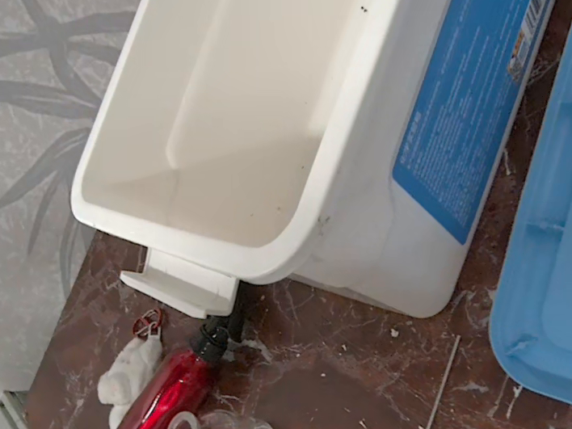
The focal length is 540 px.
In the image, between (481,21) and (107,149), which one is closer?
(481,21)

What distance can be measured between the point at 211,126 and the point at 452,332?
23.3cm

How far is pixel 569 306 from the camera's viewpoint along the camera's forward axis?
0.30m

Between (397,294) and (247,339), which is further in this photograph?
(247,339)

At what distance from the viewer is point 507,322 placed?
31.7cm

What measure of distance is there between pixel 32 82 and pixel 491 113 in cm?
58.8

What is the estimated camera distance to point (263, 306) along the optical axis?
46.9cm

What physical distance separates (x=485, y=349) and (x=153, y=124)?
273 millimetres

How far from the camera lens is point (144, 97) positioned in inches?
16.07

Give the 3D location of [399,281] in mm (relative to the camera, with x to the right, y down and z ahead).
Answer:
(64, 37, 304)

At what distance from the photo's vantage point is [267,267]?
228 millimetres

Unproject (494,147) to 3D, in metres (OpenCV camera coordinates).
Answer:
(0.130, -0.037, 0.350)

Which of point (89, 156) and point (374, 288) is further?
point (89, 156)

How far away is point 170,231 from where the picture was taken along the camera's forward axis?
11.17 inches

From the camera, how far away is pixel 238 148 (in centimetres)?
45.3

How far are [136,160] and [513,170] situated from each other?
260 millimetres

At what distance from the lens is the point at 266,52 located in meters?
0.47
